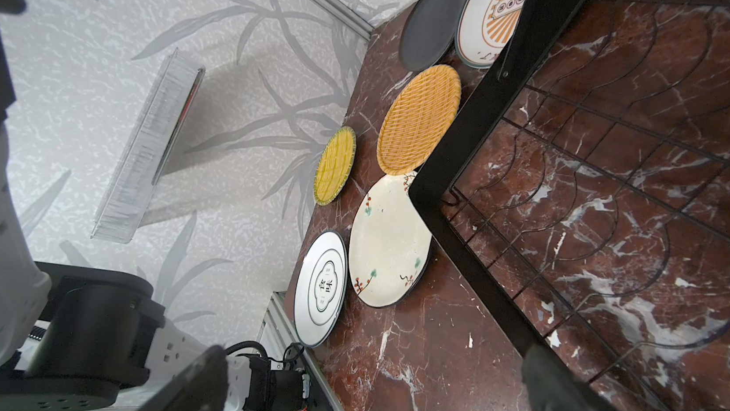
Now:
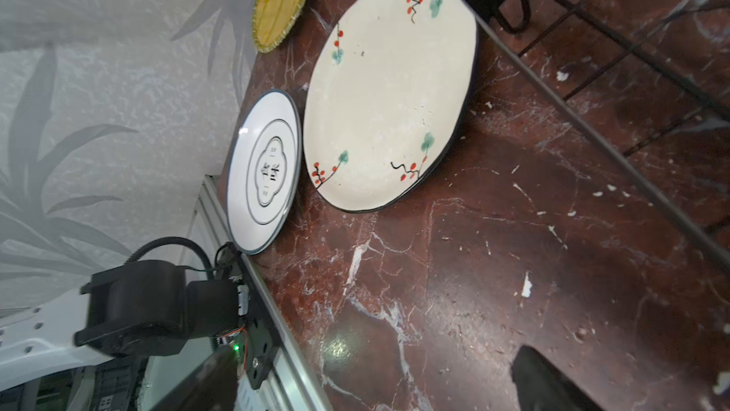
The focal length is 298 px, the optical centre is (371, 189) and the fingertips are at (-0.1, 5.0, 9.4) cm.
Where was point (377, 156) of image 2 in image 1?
[392, 272]
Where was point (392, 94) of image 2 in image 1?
[398, 235]
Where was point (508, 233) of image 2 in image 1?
[460, 312]
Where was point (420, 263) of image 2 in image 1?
[420, 337]
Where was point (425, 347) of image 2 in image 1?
[425, 392]
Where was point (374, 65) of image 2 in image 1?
[389, 218]
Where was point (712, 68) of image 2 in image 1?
[523, 227]
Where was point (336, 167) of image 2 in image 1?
[369, 280]
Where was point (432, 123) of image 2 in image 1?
[419, 252]
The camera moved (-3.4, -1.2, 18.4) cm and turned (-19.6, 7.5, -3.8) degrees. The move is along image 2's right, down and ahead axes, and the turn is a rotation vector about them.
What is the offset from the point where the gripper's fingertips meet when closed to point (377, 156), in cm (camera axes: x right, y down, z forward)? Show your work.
Match in image 1: (392, 272)
Lens distortion: small
Without the rotation = (392, 272) rotated by (19.6, -7.5, 3.8) degrees = (351, 168)
Shift in x = 351 − 377 = -26 px
Pixels from centre = 351 − 371 = -20 px
Depth = (focal length × move right − pixels from centre × move ahead) / shift = (298 × (-3.4) − (-20) × 18.4) / (-26) = (-1013.2 − (-368)) / (-26) = -645.2 / (-26) = 24.8 cm
Right of the camera = (x − centre x) × depth / focal length = (377 − 371) × 24.8 / 298 = 0.5 cm
Down from the camera = (y − centre y) × depth / focal length = (156 − 189) × 24.8 / 298 = -2.7 cm
From the fingertips = (right, down, depth) − fingertips = (0.5, -2.7, 24.8) − (-0.1, 5.0, 9.4) = (0.6, -7.7, 15.4) cm
Between the fingers? no
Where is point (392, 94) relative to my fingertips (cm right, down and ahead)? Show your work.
Match in image 1: (398, 235)
Lens distortion: small, but non-square pixels can throw off triangulation
Estimated depth ≈ 25.4 cm
Right of the camera ≈ 1.7 cm
Down from the camera ≈ -7.5 cm
From the fingertips = (right, down, depth) − fingertips = (1.7, -7.5, 25.4) − (-0.1, 5.0, 9.4) = (1.8, -12.5, 16.0) cm
Between the fingers? no
